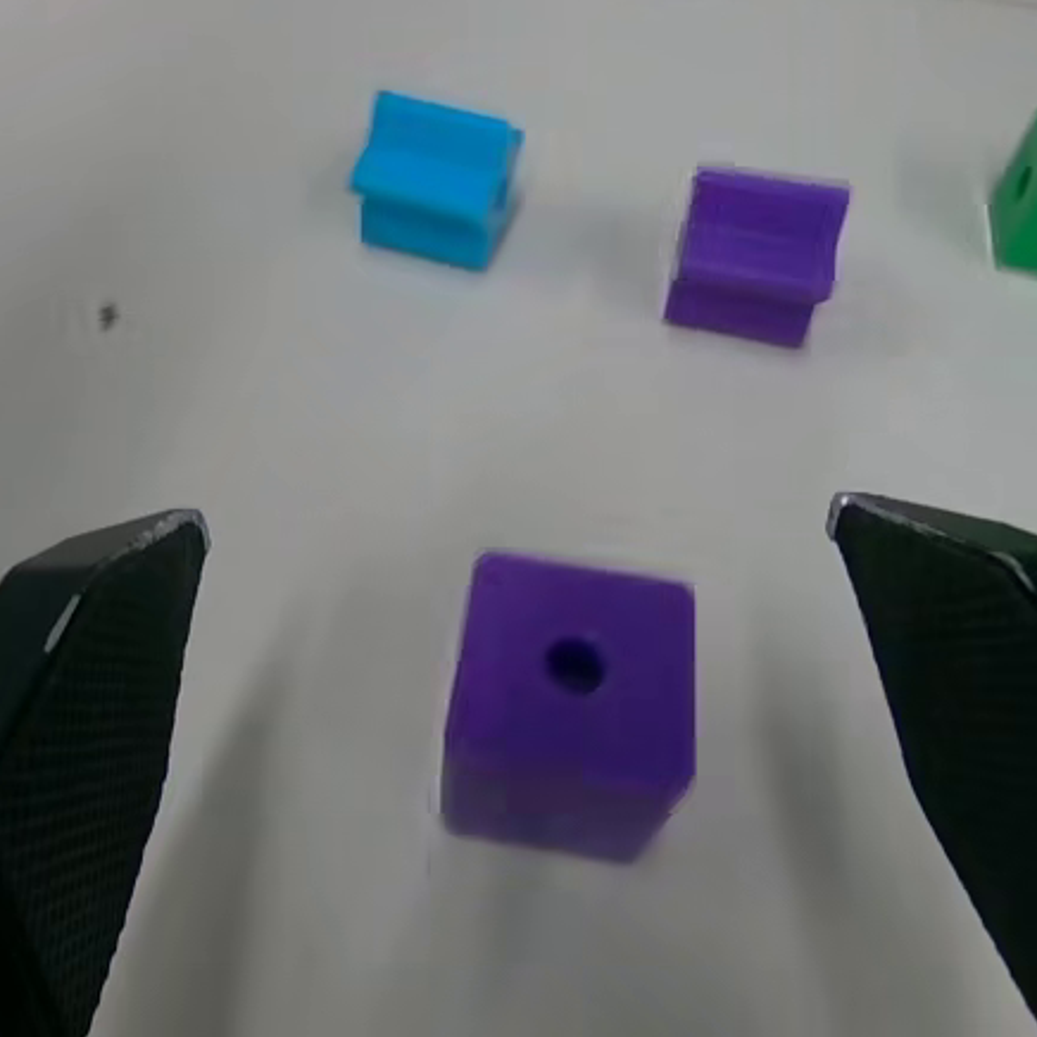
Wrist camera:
the purple cube at [572, 702] aperture needed (centimetres)	2.8
